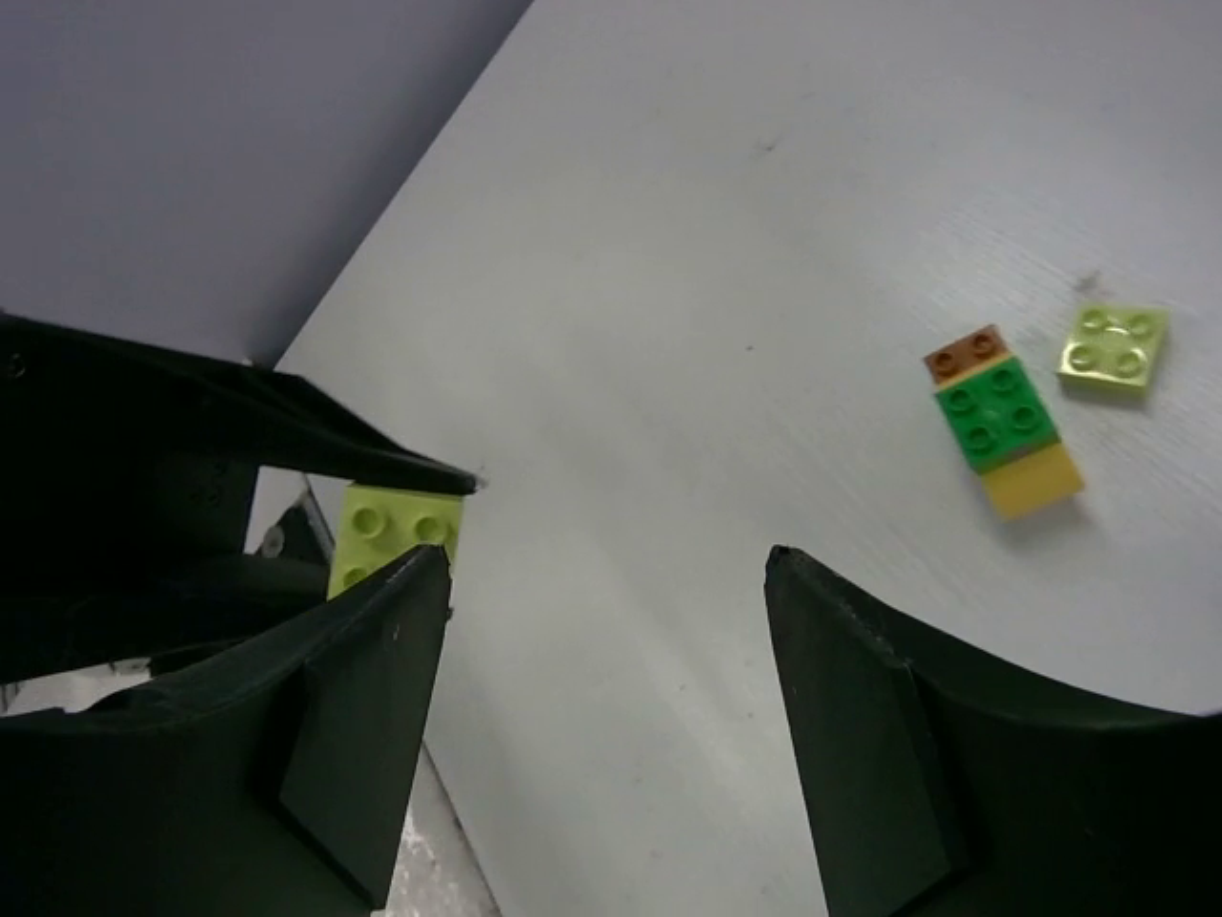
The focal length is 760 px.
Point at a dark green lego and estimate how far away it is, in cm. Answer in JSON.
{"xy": [995, 411], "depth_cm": 27.1}
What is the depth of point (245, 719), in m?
0.071
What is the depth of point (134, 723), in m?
0.061
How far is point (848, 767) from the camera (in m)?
0.097
